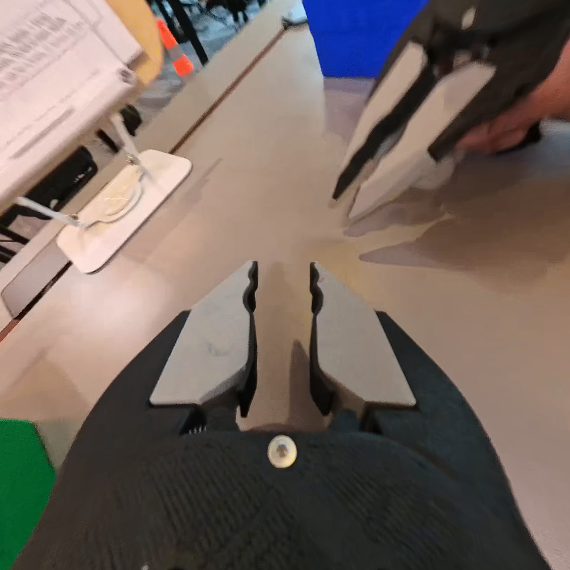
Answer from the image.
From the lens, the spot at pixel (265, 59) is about 46.3 centimeters away.
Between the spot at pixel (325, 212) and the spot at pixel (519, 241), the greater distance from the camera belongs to the spot at pixel (325, 212).
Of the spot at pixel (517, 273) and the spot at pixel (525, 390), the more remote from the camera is the spot at pixel (517, 273).
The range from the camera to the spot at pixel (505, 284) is 16.6 centimeters.
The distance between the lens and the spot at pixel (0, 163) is 21.9 centimeters.
